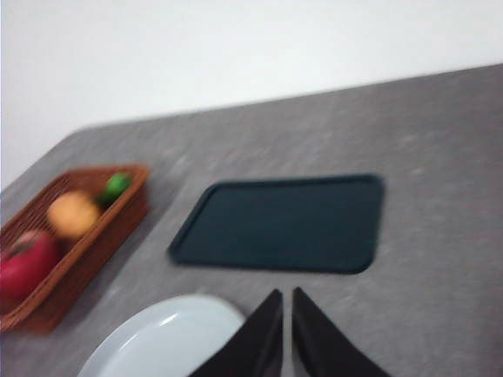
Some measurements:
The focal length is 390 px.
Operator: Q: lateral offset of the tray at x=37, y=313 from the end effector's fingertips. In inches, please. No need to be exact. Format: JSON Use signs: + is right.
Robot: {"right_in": -11}
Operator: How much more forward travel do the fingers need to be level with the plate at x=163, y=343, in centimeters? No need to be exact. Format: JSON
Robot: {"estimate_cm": 22}
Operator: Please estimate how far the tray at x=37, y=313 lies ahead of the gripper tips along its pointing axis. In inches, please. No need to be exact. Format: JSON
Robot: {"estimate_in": 11}
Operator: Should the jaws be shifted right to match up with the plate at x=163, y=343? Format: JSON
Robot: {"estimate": false}
